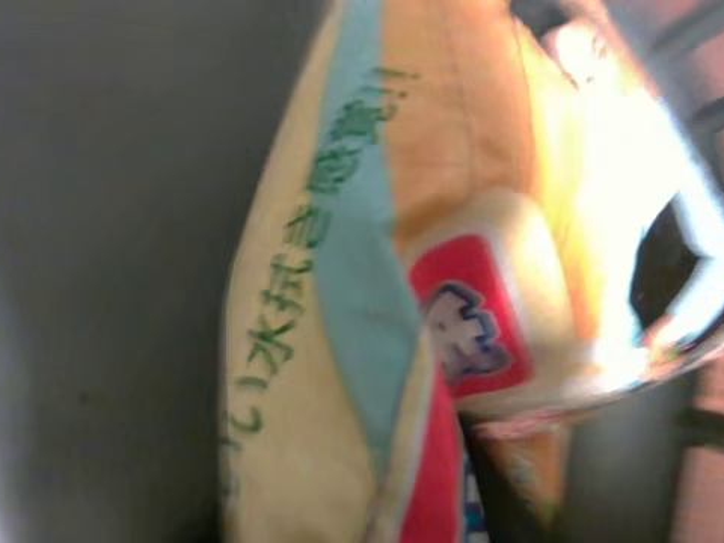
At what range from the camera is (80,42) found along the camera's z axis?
4.33 inches

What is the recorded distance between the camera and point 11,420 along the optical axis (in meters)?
0.101

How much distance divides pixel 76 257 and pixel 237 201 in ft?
0.121

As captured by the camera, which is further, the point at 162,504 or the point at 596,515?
the point at 596,515

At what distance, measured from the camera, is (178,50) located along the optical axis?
0.383 ft

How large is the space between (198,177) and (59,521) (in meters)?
0.080

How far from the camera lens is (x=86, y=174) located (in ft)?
0.356

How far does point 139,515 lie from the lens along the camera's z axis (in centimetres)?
10.7

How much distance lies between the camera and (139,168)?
4.41 inches

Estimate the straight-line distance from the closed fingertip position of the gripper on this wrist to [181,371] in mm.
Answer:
46

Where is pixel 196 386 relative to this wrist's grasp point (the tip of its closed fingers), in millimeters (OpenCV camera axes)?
(-38, -8, 17)

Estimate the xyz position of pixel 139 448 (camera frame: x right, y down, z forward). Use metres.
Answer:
(-0.049, 0.039, 0.108)

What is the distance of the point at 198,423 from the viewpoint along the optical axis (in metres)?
0.111

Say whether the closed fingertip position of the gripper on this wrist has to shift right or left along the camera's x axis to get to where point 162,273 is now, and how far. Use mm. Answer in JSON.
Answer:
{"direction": "left", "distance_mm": 46}

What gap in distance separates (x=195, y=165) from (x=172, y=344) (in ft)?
0.138

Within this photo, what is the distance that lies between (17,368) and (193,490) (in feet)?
0.148

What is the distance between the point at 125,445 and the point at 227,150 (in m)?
0.071

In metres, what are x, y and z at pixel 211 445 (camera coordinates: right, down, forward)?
(-0.034, 0.040, 0.112)

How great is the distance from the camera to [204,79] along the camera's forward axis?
0.118 meters

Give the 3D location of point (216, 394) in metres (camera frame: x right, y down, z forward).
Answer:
(-0.033, 0.028, 0.113)

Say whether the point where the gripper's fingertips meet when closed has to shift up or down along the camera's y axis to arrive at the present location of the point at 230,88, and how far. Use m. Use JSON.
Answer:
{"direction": "up", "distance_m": 0.079}

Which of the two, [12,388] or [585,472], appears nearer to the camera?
[12,388]

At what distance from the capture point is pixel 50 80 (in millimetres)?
107
